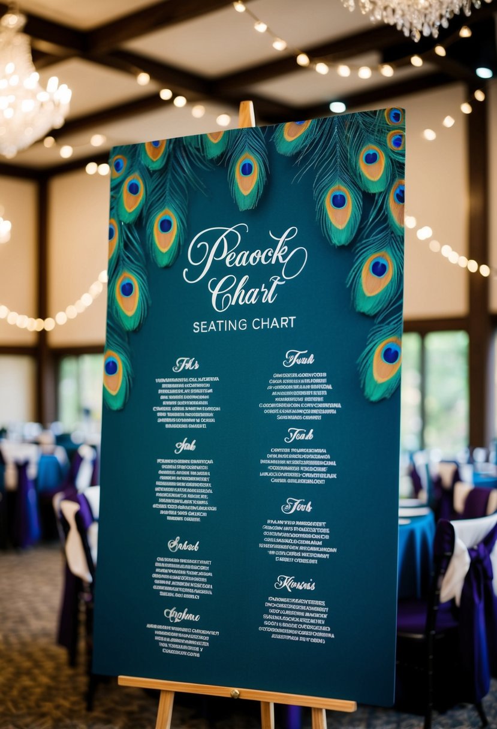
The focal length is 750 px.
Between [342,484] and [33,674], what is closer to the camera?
[342,484]

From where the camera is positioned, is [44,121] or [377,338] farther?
[44,121]

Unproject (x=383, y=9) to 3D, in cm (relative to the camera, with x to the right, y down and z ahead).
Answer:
(81, -214, 449)

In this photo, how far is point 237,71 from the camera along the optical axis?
891cm

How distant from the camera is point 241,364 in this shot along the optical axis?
2328mm

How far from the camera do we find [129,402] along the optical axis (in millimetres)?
2445

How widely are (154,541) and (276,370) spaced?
668mm

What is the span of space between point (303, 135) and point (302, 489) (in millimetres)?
1079

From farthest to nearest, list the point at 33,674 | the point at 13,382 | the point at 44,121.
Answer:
the point at 13,382
the point at 44,121
the point at 33,674

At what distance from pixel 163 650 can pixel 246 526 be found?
466mm

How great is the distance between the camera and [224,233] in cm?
238

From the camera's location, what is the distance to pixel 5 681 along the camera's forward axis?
13.8ft

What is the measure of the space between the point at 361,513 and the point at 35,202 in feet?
41.5

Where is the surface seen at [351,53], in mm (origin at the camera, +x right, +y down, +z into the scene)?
(900, -2730, 6562)

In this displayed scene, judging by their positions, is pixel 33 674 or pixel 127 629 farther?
pixel 33 674

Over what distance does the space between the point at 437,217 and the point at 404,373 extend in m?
2.03

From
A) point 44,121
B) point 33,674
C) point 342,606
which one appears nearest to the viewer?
point 342,606

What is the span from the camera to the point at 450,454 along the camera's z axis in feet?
30.4

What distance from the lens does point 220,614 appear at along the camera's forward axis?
2.26 meters

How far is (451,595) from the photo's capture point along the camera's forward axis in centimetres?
352

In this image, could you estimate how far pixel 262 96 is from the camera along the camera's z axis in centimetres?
967

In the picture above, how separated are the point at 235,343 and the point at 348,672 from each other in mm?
1020

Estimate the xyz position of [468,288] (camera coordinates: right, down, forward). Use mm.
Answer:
(2613, -901, 8875)
